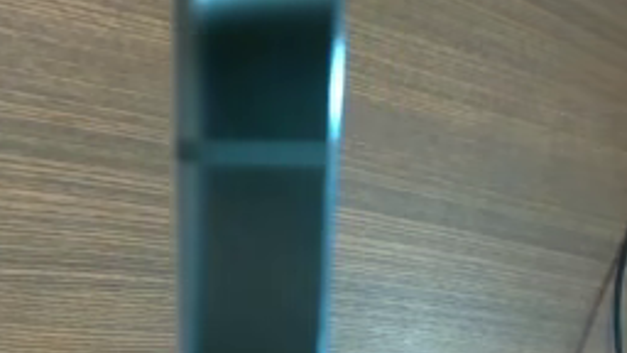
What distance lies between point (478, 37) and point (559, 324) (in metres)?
0.165

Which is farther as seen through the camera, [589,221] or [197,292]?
[589,221]

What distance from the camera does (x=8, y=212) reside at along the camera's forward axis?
0.979 ft

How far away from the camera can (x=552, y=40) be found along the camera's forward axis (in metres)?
0.468

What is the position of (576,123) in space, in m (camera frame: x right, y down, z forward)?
(0.150, -0.029, 0.474)

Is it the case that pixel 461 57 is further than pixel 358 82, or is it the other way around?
pixel 461 57

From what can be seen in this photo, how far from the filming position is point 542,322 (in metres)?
0.447

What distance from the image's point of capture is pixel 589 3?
0.487m

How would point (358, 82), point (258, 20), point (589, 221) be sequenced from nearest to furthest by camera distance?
point (258, 20) < point (358, 82) < point (589, 221)

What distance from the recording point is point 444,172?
1.368ft

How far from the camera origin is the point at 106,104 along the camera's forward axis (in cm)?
32.3

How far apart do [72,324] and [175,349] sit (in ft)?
0.150

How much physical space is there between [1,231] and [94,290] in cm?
4.4

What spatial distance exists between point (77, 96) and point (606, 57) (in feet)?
1.055

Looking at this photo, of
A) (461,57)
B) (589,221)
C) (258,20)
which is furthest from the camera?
(589,221)

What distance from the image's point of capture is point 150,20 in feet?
1.109

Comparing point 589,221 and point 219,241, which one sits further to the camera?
point 589,221

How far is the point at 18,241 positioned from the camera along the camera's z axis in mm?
299

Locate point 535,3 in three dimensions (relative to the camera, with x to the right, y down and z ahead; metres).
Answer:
(0.122, -0.095, 0.463)

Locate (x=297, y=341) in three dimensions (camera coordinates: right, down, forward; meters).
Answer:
(-0.001, 0.012, 0.055)

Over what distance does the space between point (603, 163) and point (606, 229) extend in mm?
39

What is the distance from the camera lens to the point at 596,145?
481mm

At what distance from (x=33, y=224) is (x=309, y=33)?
276 mm
